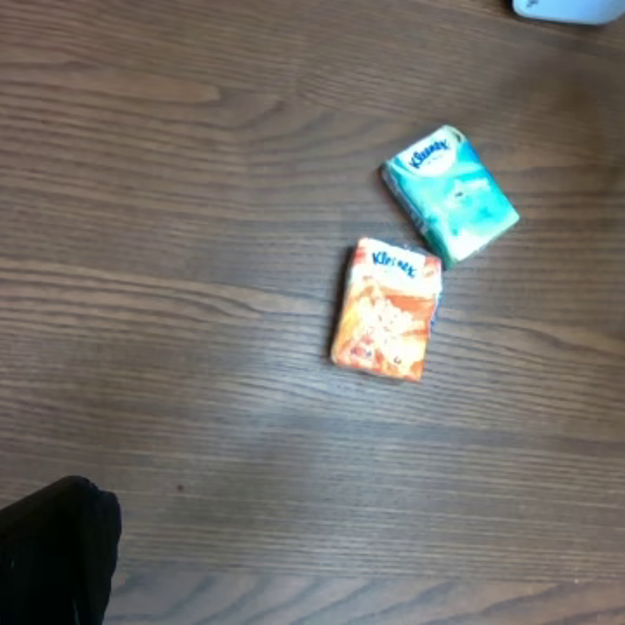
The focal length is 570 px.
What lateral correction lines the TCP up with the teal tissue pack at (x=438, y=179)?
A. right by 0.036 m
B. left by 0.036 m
A.
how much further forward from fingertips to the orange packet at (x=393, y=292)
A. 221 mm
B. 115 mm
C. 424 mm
A.
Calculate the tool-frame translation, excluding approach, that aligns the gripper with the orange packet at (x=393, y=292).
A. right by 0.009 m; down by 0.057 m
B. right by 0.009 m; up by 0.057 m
A.
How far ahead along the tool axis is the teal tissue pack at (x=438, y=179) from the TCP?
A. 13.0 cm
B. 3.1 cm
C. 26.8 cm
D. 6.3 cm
C.
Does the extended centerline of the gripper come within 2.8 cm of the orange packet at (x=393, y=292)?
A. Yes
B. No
B.
